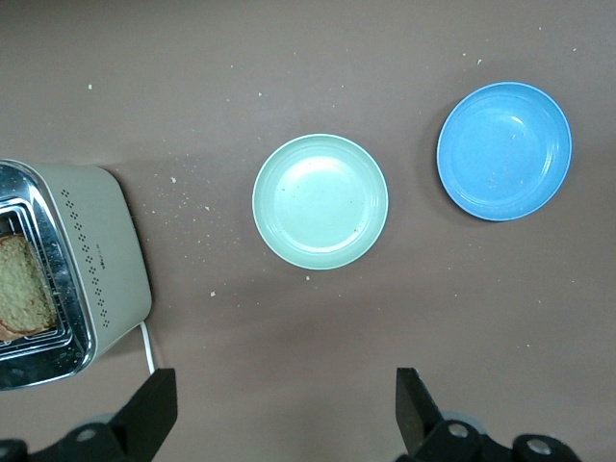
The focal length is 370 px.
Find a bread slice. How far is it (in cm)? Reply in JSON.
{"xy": [26, 312], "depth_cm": 38.8}
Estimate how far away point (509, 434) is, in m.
0.622
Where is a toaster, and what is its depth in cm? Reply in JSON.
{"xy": [69, 209], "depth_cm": 41.7}
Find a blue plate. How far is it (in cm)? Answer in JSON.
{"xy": [503, 151], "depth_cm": 55.0}
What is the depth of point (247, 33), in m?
0.530
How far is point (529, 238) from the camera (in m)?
0.572
